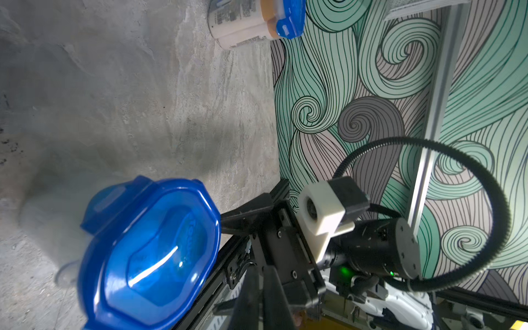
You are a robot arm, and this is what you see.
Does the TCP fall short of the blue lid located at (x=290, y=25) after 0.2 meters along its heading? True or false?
true
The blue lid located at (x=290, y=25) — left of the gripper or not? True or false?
false
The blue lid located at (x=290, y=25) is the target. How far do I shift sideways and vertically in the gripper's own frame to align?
0.042 meters to the right / 0.138 meters up
